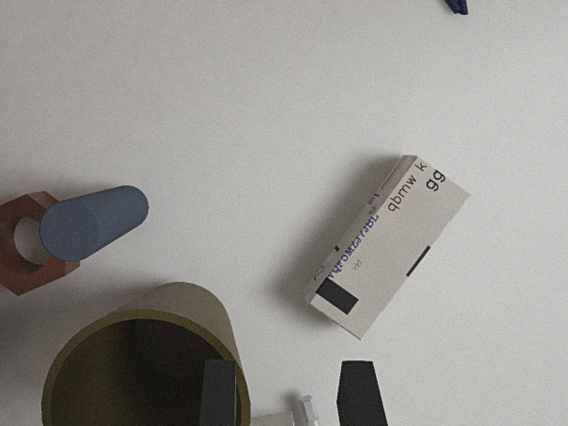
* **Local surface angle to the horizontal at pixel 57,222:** 0°
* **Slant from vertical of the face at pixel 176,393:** 8°
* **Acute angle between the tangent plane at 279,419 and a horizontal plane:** 90°
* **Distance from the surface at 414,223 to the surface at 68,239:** 137 mm
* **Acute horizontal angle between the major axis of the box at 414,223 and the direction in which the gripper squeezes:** 55°
